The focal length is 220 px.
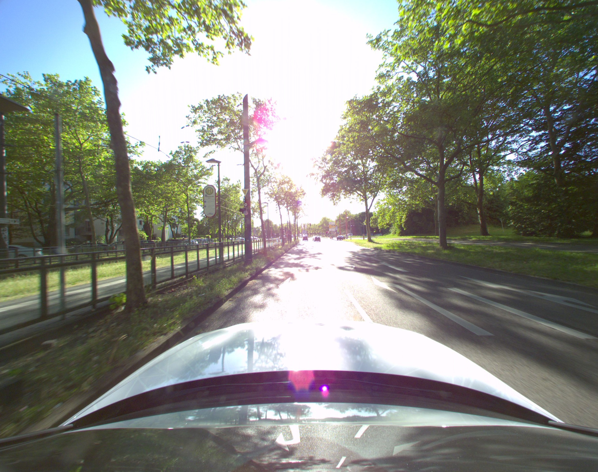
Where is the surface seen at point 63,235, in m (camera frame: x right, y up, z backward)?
(-3.57, -0.01, -3.33)

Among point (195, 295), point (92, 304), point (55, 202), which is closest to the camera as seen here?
point (55, 202)

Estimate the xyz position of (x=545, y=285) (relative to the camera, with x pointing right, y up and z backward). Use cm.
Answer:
(690, -143, -637)

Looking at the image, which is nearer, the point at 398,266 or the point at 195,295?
the point at 195,295

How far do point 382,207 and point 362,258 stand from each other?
27.1 metres

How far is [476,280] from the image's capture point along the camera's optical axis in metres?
7.32

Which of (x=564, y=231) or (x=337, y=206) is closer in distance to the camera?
(x=564, y=231)

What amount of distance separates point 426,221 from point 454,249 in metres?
28.4

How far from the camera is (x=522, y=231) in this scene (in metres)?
21.5

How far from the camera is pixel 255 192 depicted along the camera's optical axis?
26461 millimetres

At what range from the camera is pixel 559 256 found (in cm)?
900

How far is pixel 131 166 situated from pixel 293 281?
205 inches

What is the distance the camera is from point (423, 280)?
7.48 meters

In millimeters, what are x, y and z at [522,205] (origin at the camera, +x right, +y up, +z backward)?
(18453, 2439, -18854)

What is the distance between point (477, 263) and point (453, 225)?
1374 inches

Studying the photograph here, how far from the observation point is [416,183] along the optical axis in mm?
32332

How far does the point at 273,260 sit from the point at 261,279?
16.3 feet

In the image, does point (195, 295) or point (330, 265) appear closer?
point (195, 295)

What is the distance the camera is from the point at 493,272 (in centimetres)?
854

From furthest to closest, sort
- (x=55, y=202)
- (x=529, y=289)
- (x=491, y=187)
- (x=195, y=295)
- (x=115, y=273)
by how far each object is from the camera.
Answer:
1. (x=491, y=187)
2. (x=115, y=273)
3. (x=529, y=289)
4. (x=195, y=295)
5. (x=55, y=202)

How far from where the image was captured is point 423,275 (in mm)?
8288

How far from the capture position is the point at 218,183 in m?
9.65

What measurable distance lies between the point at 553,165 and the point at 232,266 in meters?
25.0
